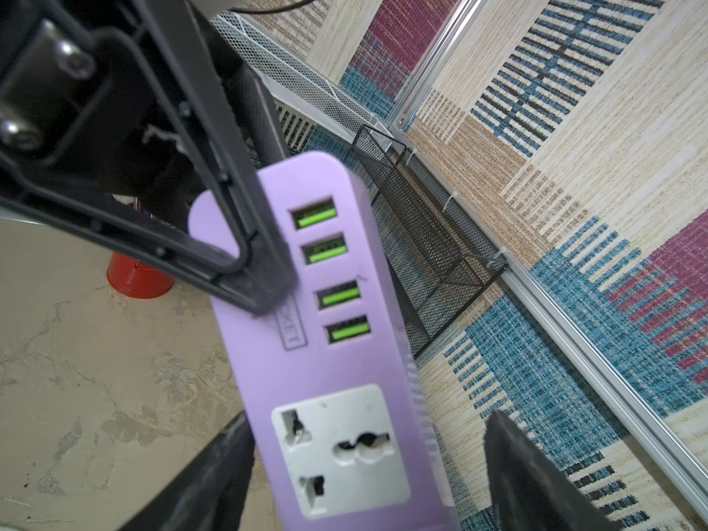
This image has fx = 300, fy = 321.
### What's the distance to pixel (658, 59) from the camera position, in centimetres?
34.4 centimetres

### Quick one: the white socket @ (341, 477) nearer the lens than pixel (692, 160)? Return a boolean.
true

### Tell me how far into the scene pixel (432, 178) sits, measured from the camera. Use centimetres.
56.0 centimetres

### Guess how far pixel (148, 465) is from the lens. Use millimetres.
371 millimetres

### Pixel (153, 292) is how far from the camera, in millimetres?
509 millimetres

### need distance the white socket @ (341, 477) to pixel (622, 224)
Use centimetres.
45.1 centimetres

